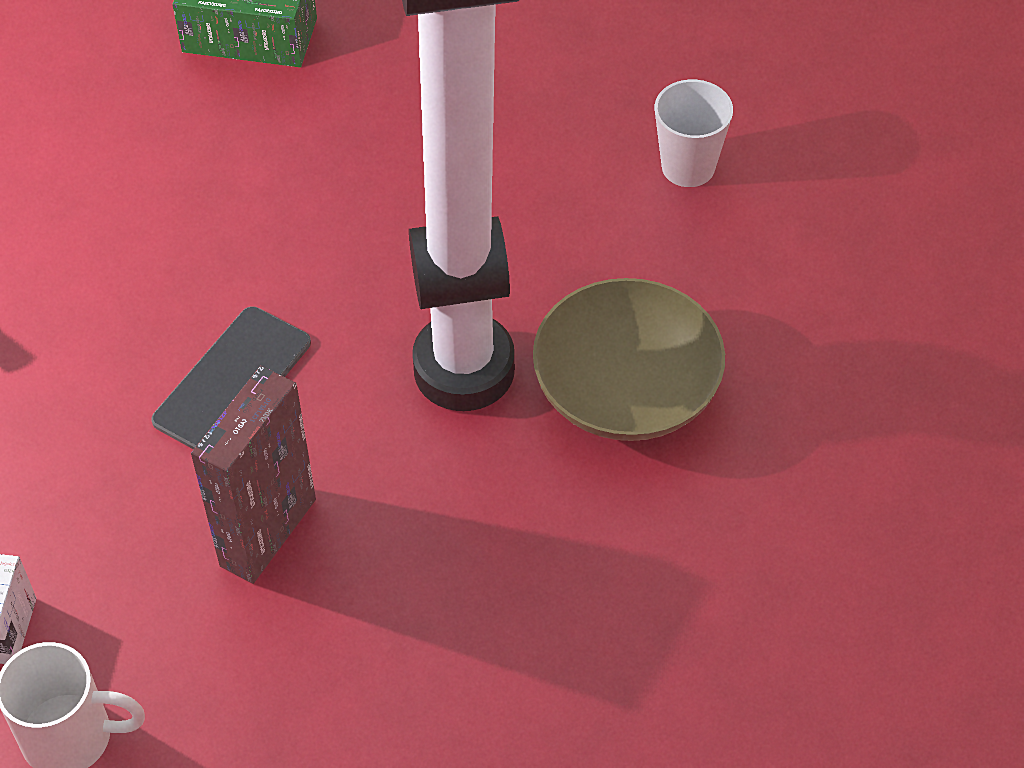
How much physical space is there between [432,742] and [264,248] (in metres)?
0.54

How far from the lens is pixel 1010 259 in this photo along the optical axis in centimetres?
195.1

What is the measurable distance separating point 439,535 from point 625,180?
438mm

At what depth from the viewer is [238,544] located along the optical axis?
5.602 feet

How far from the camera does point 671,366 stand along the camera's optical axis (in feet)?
6.16

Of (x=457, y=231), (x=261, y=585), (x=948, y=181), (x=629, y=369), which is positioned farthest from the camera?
(x=948, y=181)

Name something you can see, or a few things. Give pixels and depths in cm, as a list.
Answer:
- cup [691, 130]: 201.5 cm
- phone [229, 372]: 187.4 cm

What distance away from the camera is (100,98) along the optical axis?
2080 millimetres

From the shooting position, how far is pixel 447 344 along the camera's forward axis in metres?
1.81

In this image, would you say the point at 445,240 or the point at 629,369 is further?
the point at 629,369

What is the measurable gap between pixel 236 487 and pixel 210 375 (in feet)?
0.85

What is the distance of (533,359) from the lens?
182.8 cm

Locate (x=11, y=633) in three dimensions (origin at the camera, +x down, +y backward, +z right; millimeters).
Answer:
(206, -1693, -413)

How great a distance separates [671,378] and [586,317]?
0.10 m

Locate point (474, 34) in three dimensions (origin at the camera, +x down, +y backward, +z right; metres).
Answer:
(-0.240, -1.408, -0.026)

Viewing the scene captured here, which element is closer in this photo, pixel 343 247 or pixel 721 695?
pixel 721 695

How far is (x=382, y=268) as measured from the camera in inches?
76.84

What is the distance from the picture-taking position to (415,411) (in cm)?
185.8
